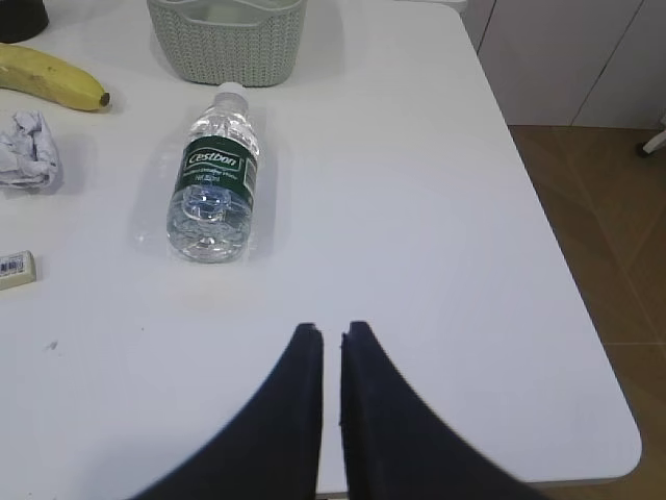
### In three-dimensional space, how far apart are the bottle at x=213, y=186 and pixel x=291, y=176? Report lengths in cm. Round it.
That's roughly 11 cm.

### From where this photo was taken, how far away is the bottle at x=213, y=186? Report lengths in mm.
Close to 368 mm.

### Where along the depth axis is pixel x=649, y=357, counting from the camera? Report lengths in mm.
1198 mm from the camera.

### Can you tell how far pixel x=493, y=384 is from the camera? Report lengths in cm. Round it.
Roughly 35 cm.

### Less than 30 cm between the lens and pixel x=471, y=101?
no

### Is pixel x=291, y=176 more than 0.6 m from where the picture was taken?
no

